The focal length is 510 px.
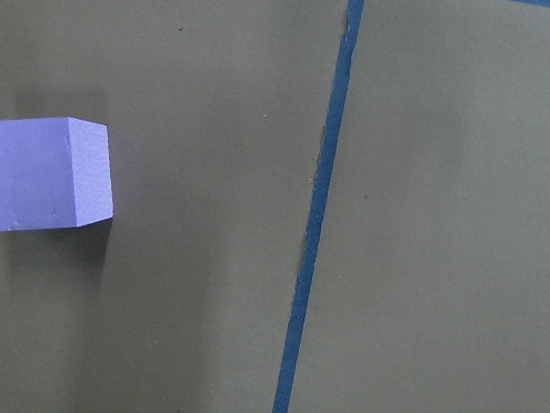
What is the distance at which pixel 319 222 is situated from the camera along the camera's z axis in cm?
34.0

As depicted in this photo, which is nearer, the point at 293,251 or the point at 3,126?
the point at 3,126

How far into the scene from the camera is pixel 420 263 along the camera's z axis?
34.1cm

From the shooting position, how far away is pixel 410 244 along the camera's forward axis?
0.34 meters

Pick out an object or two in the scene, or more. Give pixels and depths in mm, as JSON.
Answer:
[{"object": "purple block", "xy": [35, 174], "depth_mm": 281}]

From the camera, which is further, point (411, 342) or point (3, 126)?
point (411, 342)

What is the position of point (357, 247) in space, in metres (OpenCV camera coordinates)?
(0.054, 0.027, 0.341)

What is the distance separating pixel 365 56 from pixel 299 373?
215 millimetres

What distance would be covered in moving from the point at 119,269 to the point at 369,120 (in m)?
0.19

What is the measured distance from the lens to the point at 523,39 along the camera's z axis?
1.079 ft

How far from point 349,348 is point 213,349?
0.297 ft

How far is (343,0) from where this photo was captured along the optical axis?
0.33 m

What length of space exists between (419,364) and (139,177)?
22.4cm

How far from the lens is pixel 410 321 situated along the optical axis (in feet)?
1.13

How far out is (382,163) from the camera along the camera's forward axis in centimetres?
33.7

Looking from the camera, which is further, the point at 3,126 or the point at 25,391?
the point at 25,391

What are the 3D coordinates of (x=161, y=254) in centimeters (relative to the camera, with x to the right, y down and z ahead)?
(-7.5, 3.2, 34.3)

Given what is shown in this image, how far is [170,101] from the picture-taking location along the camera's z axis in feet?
1.10
